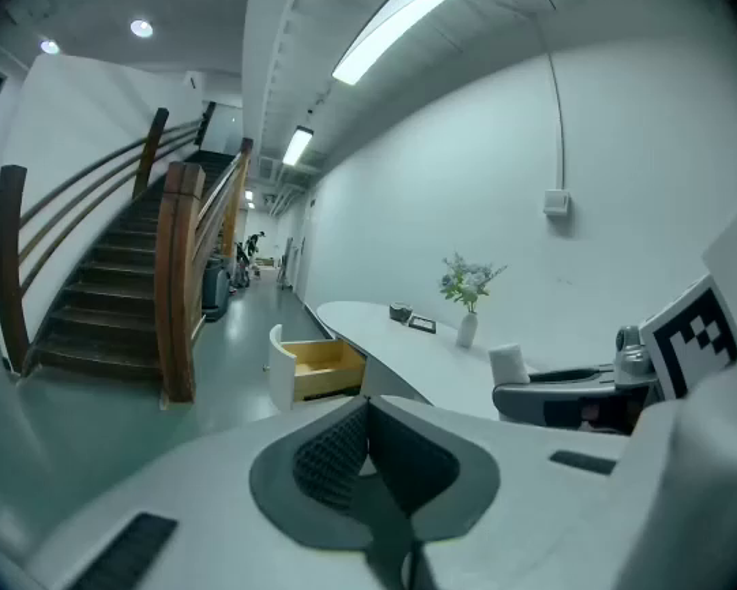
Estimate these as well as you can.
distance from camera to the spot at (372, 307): 103 cm
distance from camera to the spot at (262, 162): 313 cm
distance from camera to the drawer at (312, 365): 81 cm
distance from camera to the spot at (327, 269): 241 cm
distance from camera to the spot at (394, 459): 8 cm
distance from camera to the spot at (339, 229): 223 cm
